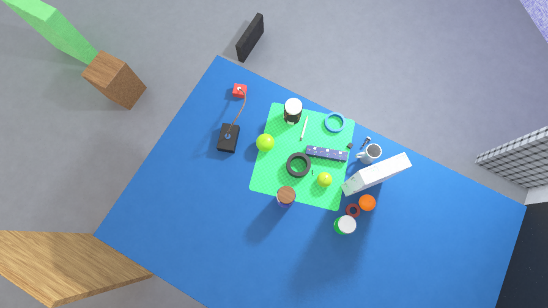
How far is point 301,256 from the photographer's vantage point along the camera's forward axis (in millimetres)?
1267

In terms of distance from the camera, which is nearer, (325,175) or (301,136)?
(325,175)

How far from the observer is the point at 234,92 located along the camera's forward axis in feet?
4.706

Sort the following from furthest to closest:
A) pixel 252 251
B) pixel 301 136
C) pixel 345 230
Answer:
pixel 301 136
pixel 252 251
pixel 345 230

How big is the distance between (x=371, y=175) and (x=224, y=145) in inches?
25.66

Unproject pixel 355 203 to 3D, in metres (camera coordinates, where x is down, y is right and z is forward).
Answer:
(0.217, 0.353, 1.307)

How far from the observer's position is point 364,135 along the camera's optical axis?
1.414 metres

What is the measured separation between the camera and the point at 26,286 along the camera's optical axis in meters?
1.167

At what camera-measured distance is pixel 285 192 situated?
47.40 inches

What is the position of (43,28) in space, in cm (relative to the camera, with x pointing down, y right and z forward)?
(-91.9, -168.3, 219.1)

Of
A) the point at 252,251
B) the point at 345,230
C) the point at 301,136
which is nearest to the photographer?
the point at 345,230

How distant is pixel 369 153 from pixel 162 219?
0.973m

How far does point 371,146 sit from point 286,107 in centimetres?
41.1

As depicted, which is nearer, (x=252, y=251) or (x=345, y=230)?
(x=345, y=230)

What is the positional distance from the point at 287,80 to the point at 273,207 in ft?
4.794

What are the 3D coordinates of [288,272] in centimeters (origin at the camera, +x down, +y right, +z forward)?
(49.6, 6.0, 124.9)

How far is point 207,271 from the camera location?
4.110 feet

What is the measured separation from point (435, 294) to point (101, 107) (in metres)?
2.578

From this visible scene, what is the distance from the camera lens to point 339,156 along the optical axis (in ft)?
4.413

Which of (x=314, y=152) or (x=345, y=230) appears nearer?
(x=345, y=230)

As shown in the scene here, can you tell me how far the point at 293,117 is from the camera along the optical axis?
134.2 cm

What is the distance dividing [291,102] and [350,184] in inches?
17.22

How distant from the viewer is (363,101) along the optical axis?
2.450 meters
